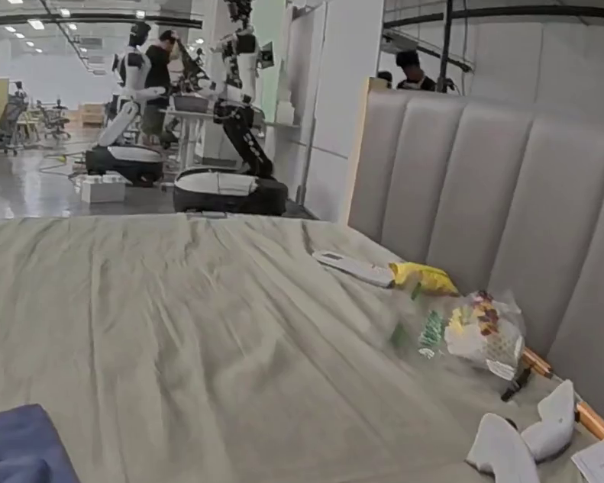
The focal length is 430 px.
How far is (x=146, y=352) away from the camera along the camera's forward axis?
0.396m

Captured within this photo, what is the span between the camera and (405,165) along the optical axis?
0.926 meters

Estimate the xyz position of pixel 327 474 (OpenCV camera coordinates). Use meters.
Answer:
(0.027, 0.171, 0.297)

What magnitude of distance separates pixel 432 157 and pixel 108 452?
0.779m

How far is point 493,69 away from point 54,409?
8.469 meters

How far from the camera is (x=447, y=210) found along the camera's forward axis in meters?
0.806

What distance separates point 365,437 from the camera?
35.1cm

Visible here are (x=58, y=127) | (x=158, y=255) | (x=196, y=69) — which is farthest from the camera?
(x=58, y=127)

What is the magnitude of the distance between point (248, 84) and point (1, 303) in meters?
2.327

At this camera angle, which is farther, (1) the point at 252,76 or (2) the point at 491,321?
(1) the point at 252,76

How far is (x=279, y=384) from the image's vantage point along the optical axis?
1.298ft

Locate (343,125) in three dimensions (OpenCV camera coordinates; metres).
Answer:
(0.313, -0.790, 2.978)

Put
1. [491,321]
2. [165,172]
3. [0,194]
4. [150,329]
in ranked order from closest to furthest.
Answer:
[150,329], [491,321], [0,194], [165,172]

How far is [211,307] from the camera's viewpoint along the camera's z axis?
0.528 m

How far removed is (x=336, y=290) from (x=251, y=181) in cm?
215.9

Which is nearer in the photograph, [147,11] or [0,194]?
[0,194]

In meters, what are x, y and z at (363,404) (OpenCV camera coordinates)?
(0.064, 0.149, 0.395)

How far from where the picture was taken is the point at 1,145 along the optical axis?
528.3 cm

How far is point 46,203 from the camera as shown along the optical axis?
3.117 metres

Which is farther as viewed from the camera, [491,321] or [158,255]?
[158,255]

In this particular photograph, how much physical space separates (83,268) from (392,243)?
63.8 centimetres

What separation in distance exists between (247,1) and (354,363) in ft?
8.887

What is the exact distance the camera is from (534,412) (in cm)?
46.7
